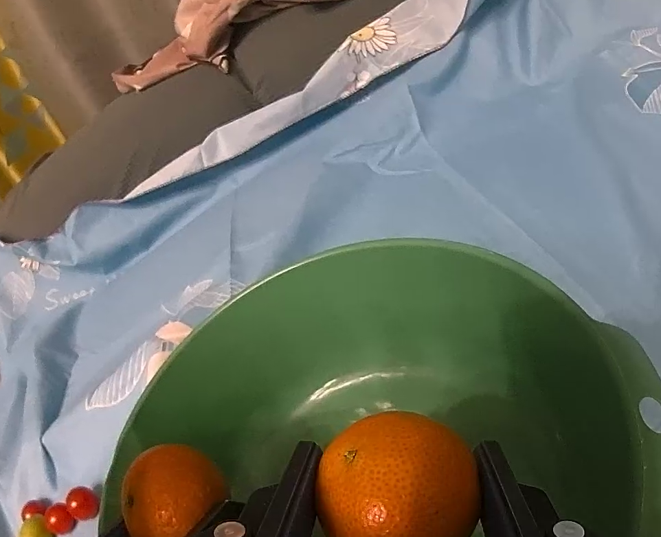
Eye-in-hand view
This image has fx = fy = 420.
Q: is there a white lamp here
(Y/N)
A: N
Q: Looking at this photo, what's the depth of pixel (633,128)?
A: 29.4 cm
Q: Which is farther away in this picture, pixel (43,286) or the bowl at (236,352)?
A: pixel (43,286)
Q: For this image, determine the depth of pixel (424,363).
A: 20.3 cm
